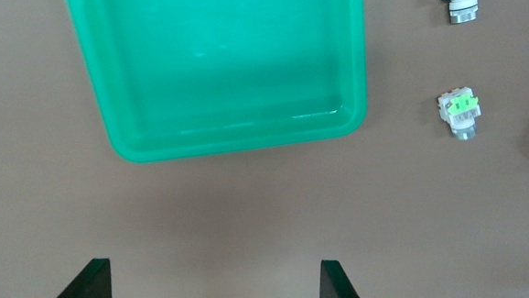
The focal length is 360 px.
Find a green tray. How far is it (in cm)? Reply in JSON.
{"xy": [218, 149], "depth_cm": 45.4}
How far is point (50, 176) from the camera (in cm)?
51.6
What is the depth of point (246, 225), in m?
0.535
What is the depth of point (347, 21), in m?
0.404
